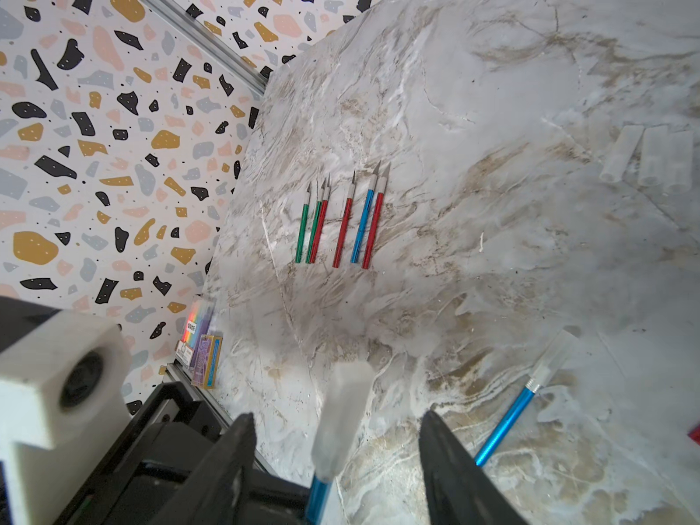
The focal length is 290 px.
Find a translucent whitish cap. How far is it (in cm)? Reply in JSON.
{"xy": [564, 343], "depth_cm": 21.1}
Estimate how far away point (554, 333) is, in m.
0.222
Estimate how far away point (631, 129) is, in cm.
21.8
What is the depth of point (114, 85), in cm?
61.5
